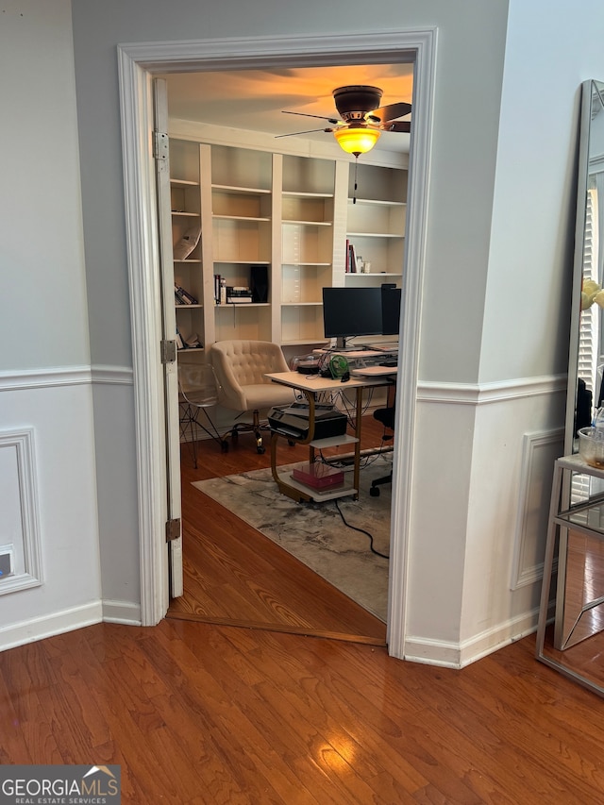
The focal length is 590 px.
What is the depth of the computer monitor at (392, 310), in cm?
457.4
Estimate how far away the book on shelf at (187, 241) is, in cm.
484.8
